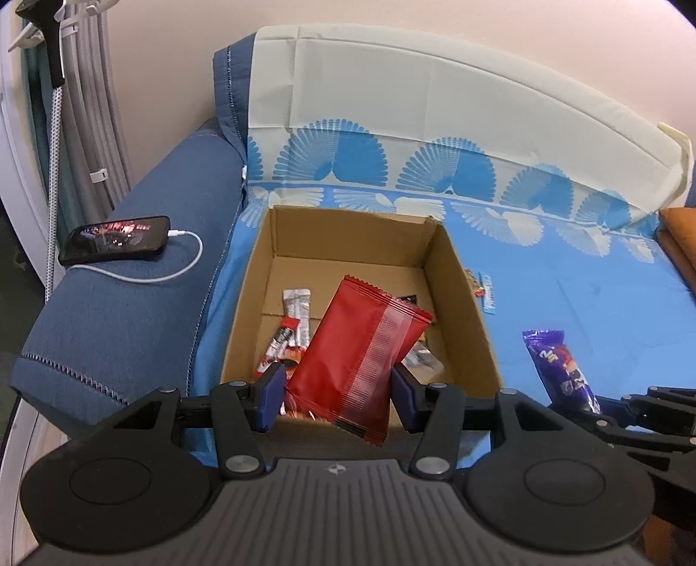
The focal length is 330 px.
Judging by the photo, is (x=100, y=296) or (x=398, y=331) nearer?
(x=398, y=331)

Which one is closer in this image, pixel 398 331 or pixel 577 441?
pixel 577 441

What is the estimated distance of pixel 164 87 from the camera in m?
0.72

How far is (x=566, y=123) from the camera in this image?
2.107 feet

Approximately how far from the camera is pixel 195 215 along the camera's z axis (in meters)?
0.46

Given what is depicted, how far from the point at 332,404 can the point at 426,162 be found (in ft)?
2.38

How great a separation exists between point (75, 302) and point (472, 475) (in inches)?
15.65

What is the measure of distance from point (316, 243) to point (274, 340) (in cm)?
19.8

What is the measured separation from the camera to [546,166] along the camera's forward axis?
0.72 metres

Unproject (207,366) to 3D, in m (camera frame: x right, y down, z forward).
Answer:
(-0.181, 0.104, 0.411)

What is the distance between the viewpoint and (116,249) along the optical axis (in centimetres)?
33.1

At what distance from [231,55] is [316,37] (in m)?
0.19

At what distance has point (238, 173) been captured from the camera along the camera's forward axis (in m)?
0.64

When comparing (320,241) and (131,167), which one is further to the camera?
(131,167)

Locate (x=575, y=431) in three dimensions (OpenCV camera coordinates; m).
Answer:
(0.060, 0.036, 0.061)

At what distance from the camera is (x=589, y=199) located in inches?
30.05

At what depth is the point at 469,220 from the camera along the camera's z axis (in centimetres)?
74.1

